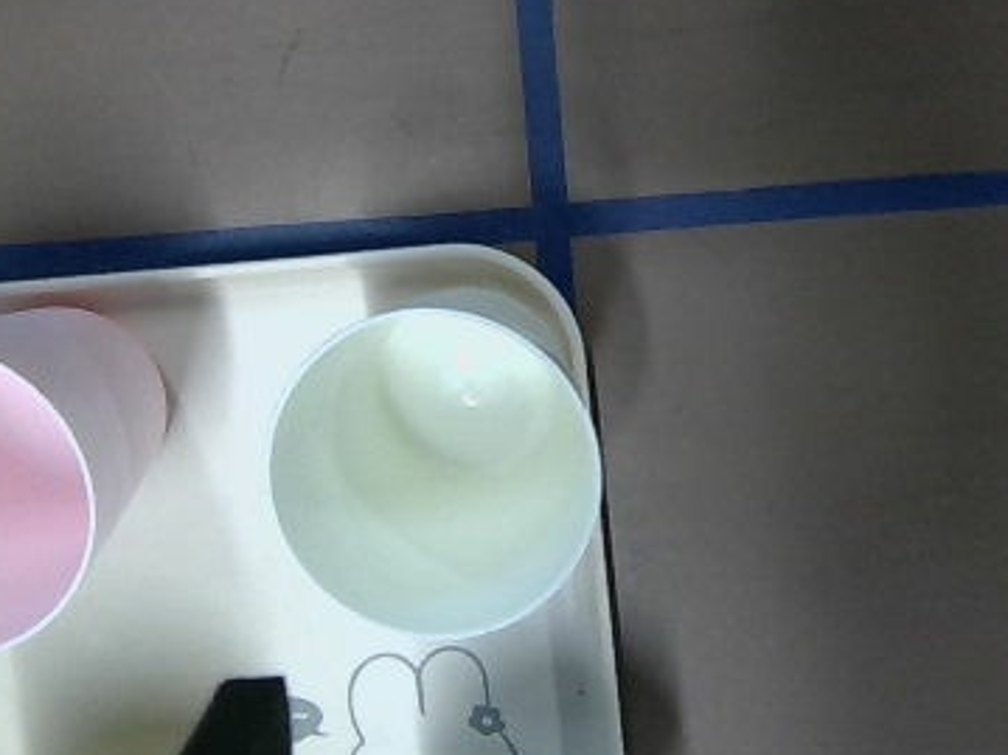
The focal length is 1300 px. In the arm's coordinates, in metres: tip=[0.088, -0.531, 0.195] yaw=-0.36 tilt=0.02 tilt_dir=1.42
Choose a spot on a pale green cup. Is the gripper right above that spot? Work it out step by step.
Pale green cup: pixel (436, 470)
Going straight down, the gripper lands at: (651, 362)
Gap right in the picture: about -0.062 m
Gap up in the picture: about -0.030 m
Picture right, in the arm's axes = (cos(yaw), sin(yaw)) = (cos(-0.36), sin(-0.36)) = (0.936, -0.352)
Picture up, in the arm's axes = (-sin(yaw), cos(yaw)) = (0.352, 0.936)
Move = gap right * picture right + gap up * picture up = -0.062 * (0.936, -0.352) + (-0.030) * (0.352, 0.936) = (-0.069, -0.006) m
Goal = tip + move = (0.088, -0.531) + (-0.069, -0.006) = (0.019, -0.537) m
Distance to move = sqrt((-0.069)^2 + (-0.006)^2) = 0.069 m
Lined up (within 0.02 m)? 0.069 >= 0.02, so no
